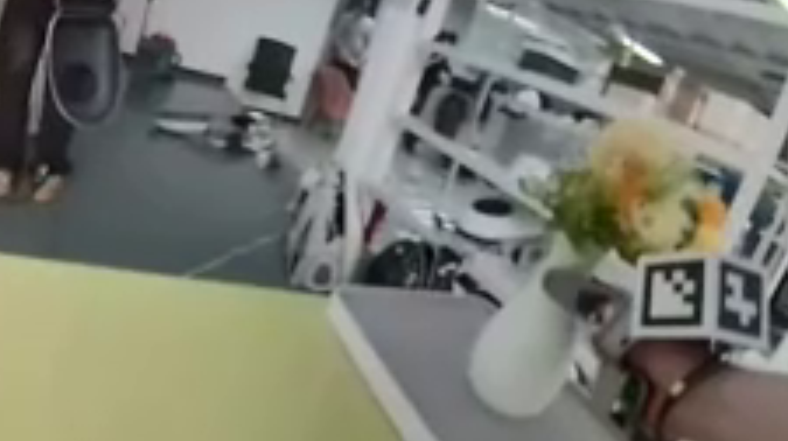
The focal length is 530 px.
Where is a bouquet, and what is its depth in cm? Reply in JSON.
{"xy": [632, 204], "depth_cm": 44.9}
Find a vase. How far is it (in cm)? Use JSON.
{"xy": [523, 351], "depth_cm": 52.3}
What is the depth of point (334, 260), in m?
2.183
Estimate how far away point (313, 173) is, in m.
2.452
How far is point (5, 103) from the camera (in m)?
1.808
